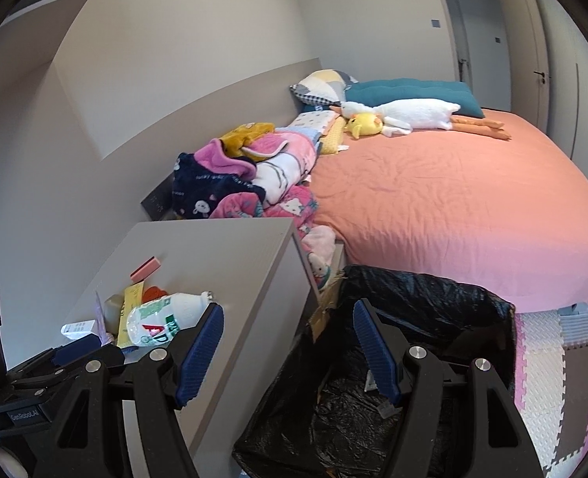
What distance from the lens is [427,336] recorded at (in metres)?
0.396

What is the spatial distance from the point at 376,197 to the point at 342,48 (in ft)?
7.293

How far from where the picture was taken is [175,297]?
0.913 feet

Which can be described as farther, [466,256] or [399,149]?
[399,149]

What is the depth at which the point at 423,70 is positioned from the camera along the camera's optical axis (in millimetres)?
1840

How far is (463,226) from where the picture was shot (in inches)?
25.04

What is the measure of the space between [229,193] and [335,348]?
0.440 metres

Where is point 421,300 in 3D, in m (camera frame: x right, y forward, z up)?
(0.210, 0.349, -0.100)

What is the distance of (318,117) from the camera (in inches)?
54.66

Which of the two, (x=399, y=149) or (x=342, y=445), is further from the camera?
(x=399, y=149)

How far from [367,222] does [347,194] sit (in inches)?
6.46

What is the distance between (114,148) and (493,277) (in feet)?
4.069

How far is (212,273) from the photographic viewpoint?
354 millimetres

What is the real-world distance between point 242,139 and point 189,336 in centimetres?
75.6

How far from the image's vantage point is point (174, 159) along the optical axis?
0.703m

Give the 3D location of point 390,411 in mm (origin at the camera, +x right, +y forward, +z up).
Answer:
(190, 354, -334)

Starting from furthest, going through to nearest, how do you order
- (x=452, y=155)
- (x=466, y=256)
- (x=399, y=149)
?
(x=399, y=149)
(x=452, y=155)
(x=466, y=256)

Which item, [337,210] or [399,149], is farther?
[399,149]

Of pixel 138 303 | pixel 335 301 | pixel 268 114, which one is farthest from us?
pixel 268 114

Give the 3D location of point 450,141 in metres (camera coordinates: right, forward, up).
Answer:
(0.823, 1.000, 0.515)

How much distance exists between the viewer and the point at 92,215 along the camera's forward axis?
45.7 centimetres

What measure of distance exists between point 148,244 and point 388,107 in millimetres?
1415

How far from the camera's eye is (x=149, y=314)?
269 millimetres
